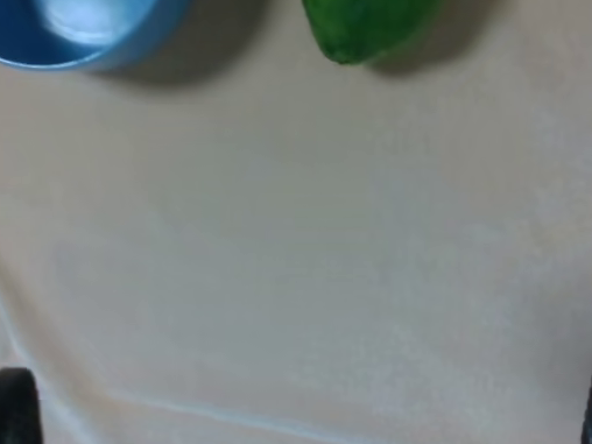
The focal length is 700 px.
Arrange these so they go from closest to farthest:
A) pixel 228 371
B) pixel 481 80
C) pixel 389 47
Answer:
1. pixel 389 47
2. pixel 481 80
3. pixel 228 371

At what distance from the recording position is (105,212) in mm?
347

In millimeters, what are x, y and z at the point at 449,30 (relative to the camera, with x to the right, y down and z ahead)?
(67, -84, 314)

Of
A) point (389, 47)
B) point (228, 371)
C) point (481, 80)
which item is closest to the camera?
point (389, 47)

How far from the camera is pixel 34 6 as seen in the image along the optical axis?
0.33 meters

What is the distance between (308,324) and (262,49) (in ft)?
0.43

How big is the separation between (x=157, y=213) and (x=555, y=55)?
0.640 ft

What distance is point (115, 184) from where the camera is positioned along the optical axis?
0.34 meters

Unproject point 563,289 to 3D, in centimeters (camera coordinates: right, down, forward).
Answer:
(12.1, 3.1, 32.3)

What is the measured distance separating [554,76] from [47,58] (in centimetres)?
22.3

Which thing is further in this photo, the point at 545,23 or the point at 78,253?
the point at 78,253

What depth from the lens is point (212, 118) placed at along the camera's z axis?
1.094 feet

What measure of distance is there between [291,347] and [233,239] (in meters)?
0.06

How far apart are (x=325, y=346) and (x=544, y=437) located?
0.11 m

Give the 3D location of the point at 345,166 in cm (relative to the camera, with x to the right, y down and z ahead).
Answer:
(2.3, -2.6, 32.8)

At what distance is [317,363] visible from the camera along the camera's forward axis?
1.126ft

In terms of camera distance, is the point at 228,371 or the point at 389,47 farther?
the point at 228,371

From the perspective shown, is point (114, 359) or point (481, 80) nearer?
point (481, 80)

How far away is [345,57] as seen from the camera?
0.928 ft

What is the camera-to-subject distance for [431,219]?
0.33m

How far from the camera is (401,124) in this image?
0.32 metres

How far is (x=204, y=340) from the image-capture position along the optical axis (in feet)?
1.15

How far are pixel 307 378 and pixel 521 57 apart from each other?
0.18 meters
